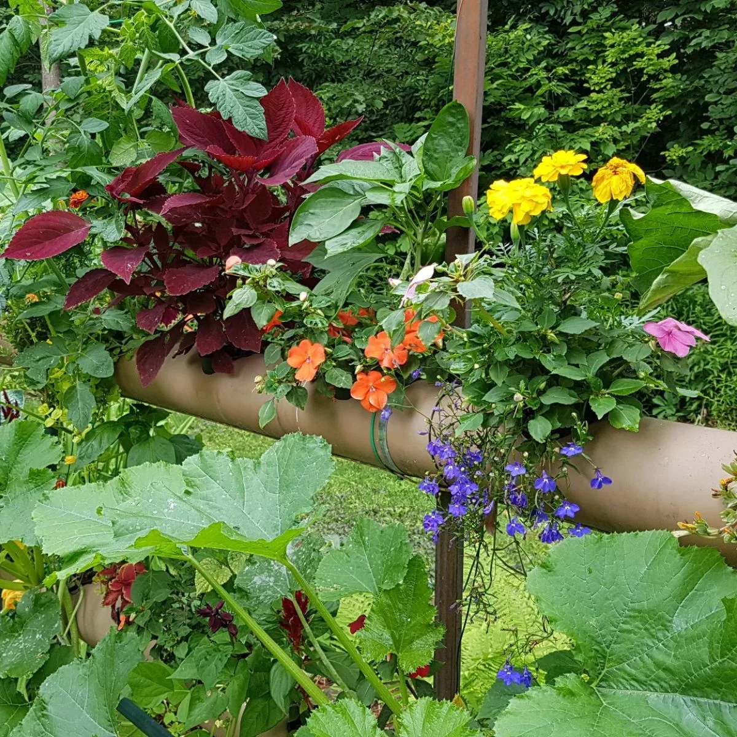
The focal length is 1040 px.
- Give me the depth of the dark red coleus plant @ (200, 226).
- ~139.3 cm
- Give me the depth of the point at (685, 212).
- ~95.5 cm
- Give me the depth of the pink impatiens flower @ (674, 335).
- ~102.4 cm
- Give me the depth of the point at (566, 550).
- ~92.8 cm
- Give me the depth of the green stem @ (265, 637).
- ~101.4 cm
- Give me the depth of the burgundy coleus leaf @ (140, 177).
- ~131.8 cm
